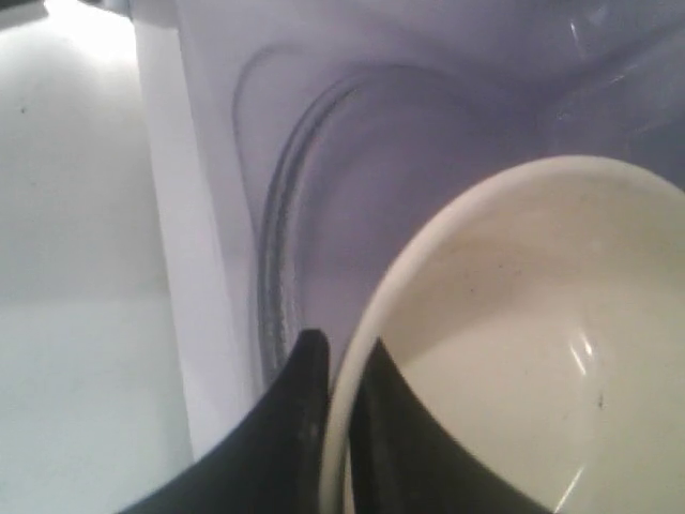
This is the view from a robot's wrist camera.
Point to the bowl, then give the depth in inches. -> (x=534, y=354), 6 inches
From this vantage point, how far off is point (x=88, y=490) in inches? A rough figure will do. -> 5 inches
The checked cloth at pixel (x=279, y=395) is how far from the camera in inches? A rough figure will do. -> Not in this picture
